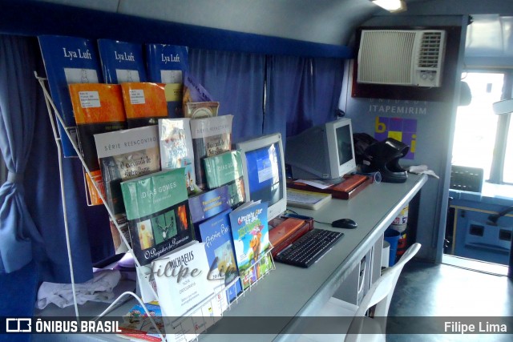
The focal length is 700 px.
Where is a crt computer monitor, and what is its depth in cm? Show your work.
Position in the image: (264, 172)
Opposite edges: (258, 138), (273, 218)
Size in pixels = sqrt((273 - 258)^2 + (218 - 138)^2) = 81 px
True size ≈ 25.3 cm
Distance = focal length * true size / size in pixels = 700 * 25.3 / 81 = 218.6 cm
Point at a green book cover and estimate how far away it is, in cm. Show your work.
Position in the image: (157, 213)
Opposite edges: (154, 259), (159, 171)
Size in pixels = sqrt((159 - 154)^2 + (259 - 171)^2) = 88 px
True size ≈ 20.0 cm
Distance = focal length * true size / size in pixels = 700 * 20.0 / 88 = 159.1 cm
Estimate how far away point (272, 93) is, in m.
2.632
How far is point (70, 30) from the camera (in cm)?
165.4
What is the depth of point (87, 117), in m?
1.578
